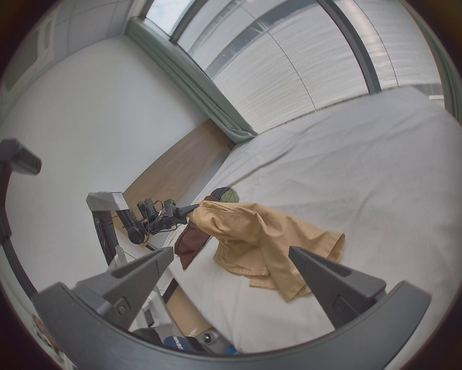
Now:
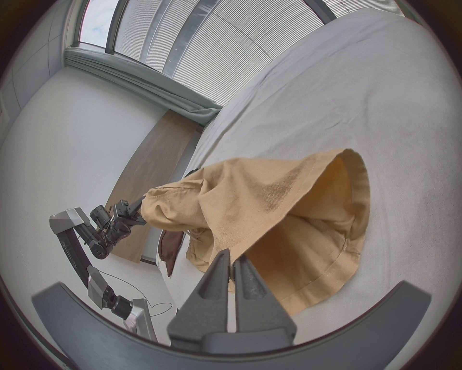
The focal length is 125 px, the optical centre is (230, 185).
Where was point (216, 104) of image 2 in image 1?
[252, 129]
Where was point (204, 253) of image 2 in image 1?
[236, 259]
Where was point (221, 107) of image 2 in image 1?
[257, 134]
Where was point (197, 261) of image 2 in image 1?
[227, 264]
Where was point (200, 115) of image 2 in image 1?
[235, 135]
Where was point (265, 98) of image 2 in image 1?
[303, 156]
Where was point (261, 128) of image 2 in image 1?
[296, 184]
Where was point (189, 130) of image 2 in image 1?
[221, 144]
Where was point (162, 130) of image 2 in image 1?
[199, 136]
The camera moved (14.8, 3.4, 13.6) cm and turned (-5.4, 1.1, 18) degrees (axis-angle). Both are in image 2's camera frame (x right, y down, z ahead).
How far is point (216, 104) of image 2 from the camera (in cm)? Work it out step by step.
Same point in image 1: (252, 129)
Lens distortion: too large to triangulate
Depth: about 112.1 cm
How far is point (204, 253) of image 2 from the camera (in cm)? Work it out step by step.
Same point in image 1: (236, 259)
Lens distortion: too large to triangulate
Depth: about 28.3 cm
